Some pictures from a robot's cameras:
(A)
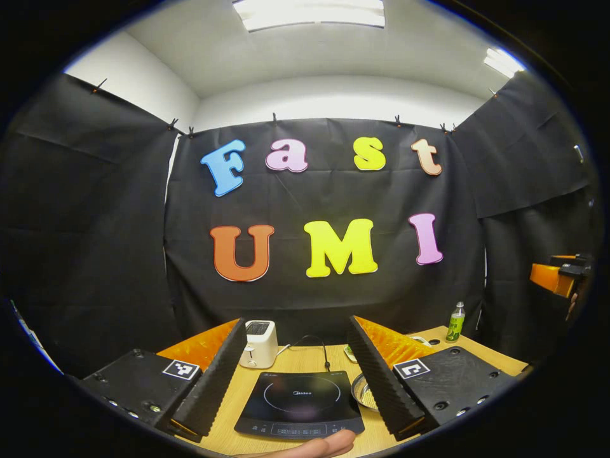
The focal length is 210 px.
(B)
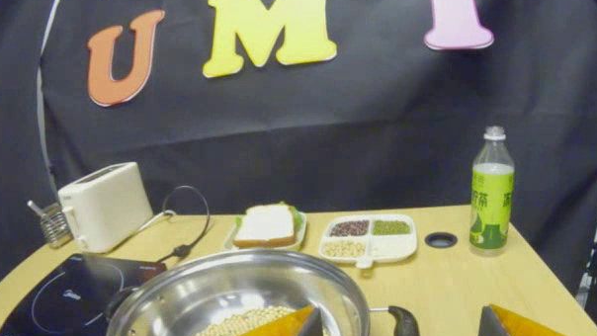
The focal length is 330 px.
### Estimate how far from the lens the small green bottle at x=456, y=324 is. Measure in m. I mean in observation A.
~0.534 m

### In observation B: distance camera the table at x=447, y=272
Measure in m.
~0.389 m

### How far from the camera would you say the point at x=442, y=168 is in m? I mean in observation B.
~0.741 m

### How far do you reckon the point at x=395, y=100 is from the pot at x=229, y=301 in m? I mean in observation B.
~0.618 m

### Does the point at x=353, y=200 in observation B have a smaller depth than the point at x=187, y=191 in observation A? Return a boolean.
true

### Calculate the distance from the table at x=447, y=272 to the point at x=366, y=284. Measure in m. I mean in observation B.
~0.118 m

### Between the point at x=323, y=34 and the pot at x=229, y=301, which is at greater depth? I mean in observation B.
the point at x=323, y=34

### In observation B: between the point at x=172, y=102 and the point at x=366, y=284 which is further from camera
the point at x=172, y=102

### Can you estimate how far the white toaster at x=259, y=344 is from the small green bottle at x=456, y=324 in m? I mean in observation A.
~0.726 m

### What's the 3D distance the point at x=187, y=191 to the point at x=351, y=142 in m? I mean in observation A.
~1.005 m

